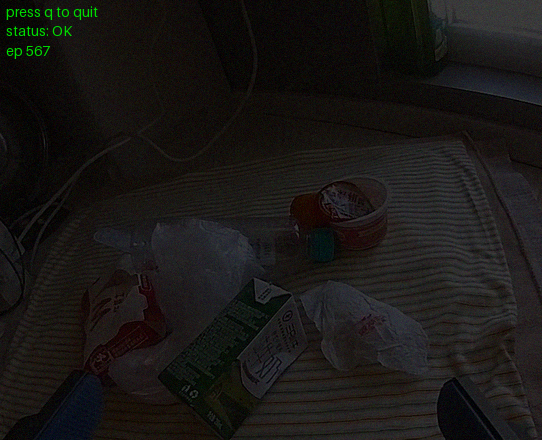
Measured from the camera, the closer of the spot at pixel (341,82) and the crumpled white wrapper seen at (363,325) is the crumpled white wrapper seen at (363,325).
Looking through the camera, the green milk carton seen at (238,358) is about 254mm away.
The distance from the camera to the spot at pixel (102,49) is 568mm.
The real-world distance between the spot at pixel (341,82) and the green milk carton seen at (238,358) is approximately 505mm.
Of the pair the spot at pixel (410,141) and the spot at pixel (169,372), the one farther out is the spot at pixel (410,141).
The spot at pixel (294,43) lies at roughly 629mm from the camera.
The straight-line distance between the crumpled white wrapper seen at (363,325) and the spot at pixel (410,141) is 318mm.
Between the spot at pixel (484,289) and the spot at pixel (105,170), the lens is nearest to the spot at pixel (484,289).
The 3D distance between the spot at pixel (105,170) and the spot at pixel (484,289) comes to 600mm.
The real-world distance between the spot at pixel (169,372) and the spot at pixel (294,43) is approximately 555mm.
